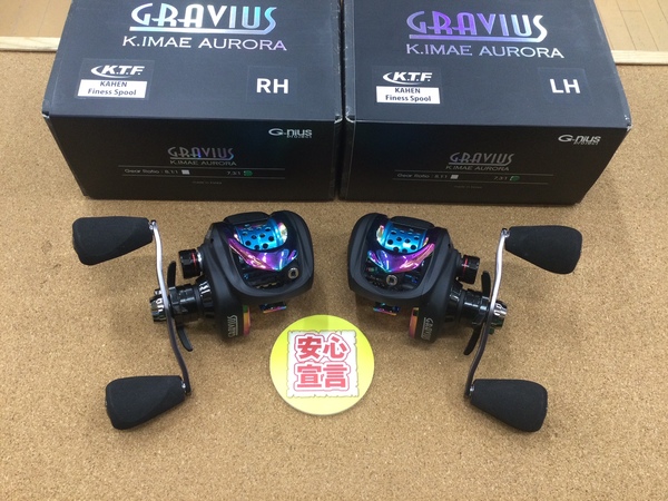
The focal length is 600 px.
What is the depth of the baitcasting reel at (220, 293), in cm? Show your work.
Opposite edges: (72, 243), (312, 243)
Physical size ~ 13.0 cm
Size in pixels = 312 - 72 = 240 px
Distance from the camera = focal length * physical size / size in pixels = 600 * 13.0 / 240 = 32.5 cm
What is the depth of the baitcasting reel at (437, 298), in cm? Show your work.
Opposite edges: (347, 257), (580, 257)
Physical size ~ 12.7 cm
Size in pixels = 580 - 347 = 233 px
Distance from the camera = focal length * physical size / size in pixels = 600 * 12.7 / 233 = 32.7 cm
